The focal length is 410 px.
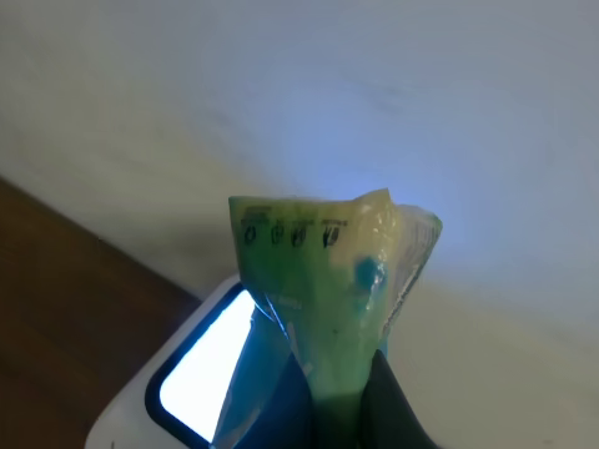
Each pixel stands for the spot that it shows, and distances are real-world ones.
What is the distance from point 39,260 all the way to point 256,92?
21.2 cm

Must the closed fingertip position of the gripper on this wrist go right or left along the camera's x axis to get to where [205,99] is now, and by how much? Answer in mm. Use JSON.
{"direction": "left", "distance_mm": 66}

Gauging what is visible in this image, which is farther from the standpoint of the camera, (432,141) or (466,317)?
(466,317)

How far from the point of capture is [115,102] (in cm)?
29.2

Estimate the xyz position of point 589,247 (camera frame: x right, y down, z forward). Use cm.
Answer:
(14.2, 1.1, 18.6)

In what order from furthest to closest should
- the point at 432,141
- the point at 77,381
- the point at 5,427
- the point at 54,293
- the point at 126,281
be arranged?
1. the point at 126,281
2. the point at 54,293
3. the point at 77,381
4. the point at 5,427
5. the point at 432,141

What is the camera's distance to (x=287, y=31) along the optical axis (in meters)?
0.213

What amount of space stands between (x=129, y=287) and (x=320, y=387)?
10.84 inches

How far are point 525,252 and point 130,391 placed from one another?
203 mm

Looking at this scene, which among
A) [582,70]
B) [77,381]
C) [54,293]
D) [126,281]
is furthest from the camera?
[126,281]

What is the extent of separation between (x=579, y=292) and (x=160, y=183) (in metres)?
0.276

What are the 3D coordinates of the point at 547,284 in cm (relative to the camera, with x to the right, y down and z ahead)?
(13.1, 3.2, 20.3)

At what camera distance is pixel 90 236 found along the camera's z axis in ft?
1.145

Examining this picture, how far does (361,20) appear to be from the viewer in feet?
0.632

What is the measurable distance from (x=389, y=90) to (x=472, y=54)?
4.2 cm

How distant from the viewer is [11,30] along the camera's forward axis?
0.310 metres

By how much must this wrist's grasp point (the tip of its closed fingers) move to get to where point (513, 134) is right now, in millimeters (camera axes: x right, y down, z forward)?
(93, -77, 87)

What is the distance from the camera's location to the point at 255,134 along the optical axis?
248 mm

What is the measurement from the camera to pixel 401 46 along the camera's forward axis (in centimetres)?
18.9

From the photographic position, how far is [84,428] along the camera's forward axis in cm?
23.1

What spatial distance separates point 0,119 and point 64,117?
0.273 feet

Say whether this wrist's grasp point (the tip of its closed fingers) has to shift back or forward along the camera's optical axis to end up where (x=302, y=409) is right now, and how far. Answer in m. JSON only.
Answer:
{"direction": "back", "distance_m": 0.028}

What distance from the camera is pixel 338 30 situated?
0.656 feet

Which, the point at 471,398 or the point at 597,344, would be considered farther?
the point at 471,398

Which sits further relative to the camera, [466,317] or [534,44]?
[466,317]

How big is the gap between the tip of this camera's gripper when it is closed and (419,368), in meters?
0.196

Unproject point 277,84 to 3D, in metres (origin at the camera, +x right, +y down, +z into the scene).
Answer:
(-0.012, -0.078, 0.228)
